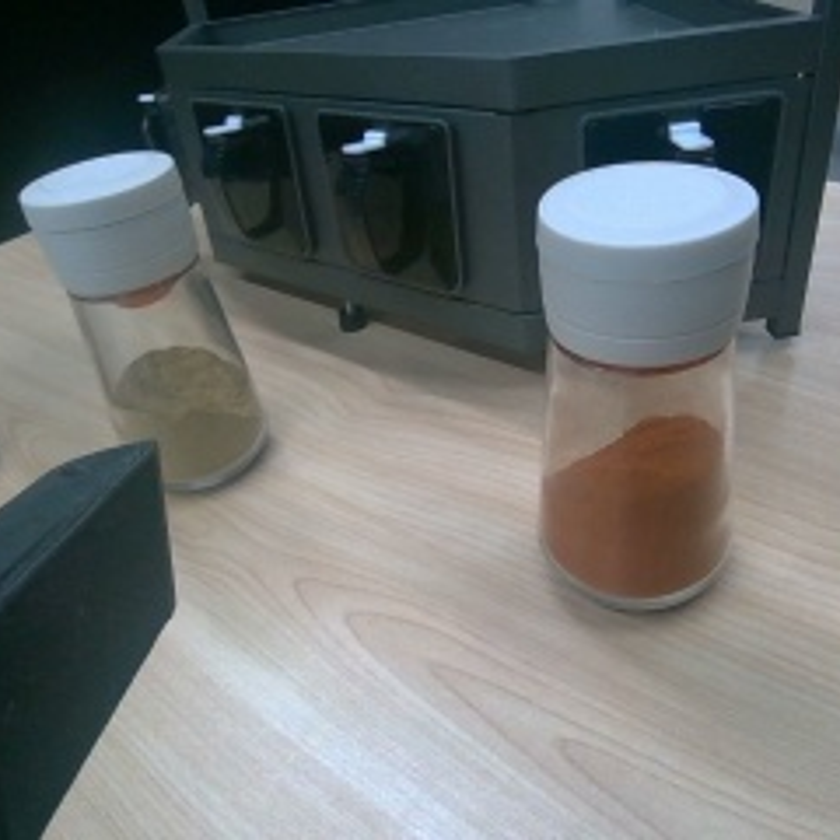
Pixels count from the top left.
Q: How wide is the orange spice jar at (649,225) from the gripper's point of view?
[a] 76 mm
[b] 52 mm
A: [b] 52 mm
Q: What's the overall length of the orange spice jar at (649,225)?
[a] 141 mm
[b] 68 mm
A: [a] 141 mm
